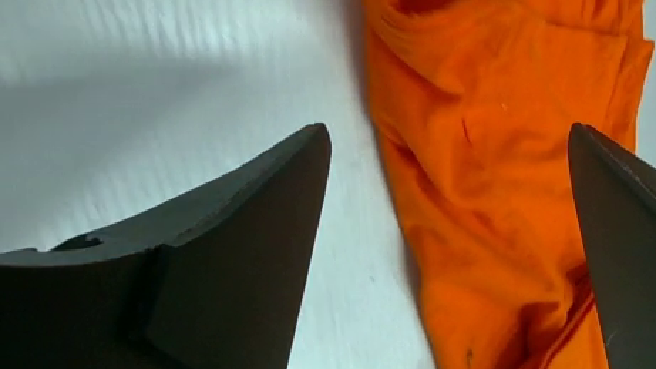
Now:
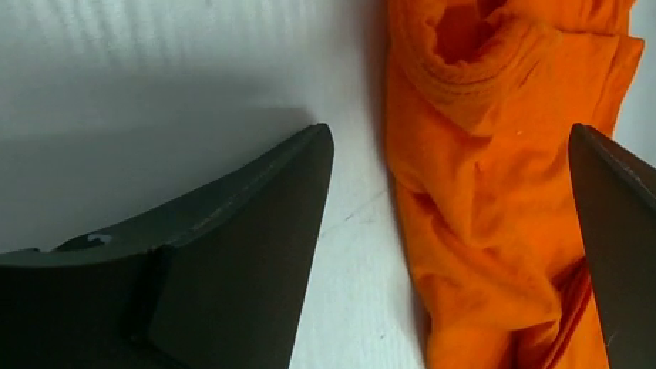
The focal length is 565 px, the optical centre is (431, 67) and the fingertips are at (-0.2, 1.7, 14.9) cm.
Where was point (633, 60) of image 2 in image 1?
[644, 60]
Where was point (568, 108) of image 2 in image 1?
[573, 102]
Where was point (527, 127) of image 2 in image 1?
[520, 108]
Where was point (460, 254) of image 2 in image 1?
[445, 209]
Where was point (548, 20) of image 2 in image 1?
[540, 14]
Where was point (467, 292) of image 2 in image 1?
[454, 248]
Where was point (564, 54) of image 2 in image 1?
[562, 48]
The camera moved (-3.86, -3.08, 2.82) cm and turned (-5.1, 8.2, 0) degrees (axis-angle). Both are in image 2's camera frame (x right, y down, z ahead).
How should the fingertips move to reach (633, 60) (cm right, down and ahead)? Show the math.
In image 1: (644, 60)
Lens distortion: small
Corrected for the turn = (644, 60) rotated by (5.1, -8.2, 0) degrees = (557, 11)
Shift in x = 557 − 633 = -76 px
Pixels from centre = 557 − 431 = 126 px
Depth = (focal length × move right − pixels from centre × move ahead) / shift = (565 × (-3.86) − 126 × 2.82) / (-76) = (-2180.9 − 355.32) / (-76) = -2536.22 / (-76) = 33.4 cm
Right of the camera ≈ 12.2 cm
Down from the camera ≈ -0.4 cm
Offset = (right, down, depth) − fingertips = (12.2, -0.4, 33.4) − (-0.2, 1.7, 14.9) = (12.4, -2.1, 18.5) cm
Between the fingers? no
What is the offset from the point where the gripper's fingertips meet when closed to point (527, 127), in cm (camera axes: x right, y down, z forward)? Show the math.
In image 1: (520, 108)
Lens distortion: small
Corrected for the turn = (520, 108) rotated by (5.1, -8.2, 0) degrees = (438, 57)
Shift in x = 438 − 527 = -89 px
Pixels from centre = 438 − 431 = 7 px
Depth = (focal length × move right − pixels from centre × move ahead) / shift = (565 × (-3.86) − 7 × 2.82) / (-89) = (-2180.9 − 19.74) / (-89) = -2200.64 / (-89) = 24.7 cm
Right of the camera = (x − centre x) × depth / focal length = (527 − 431) × 24.7 / 565 = 4.2 cm
Down from the camera = (y − centre y) × depth / focal length = (127 − 67) × 24.7 / 565 = 2.6 cm
Offset = (right, down, depth) − fingertips = (4.2, 2.6, 24.7) − (-0.2, 1.7, 14.9) = (4.4, 0.9, 9.8) cm
Between the fingers? no
